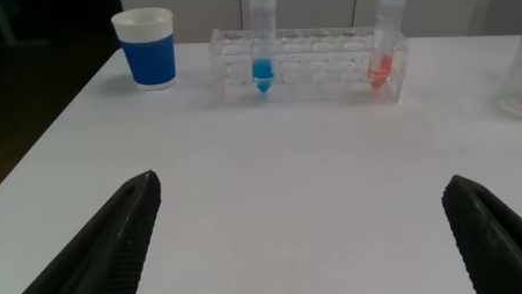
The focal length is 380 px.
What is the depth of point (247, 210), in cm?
33.4
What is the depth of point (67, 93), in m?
2.295
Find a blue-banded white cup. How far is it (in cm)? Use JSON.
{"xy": [142, 24], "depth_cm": 45.9}
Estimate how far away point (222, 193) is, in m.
0.351
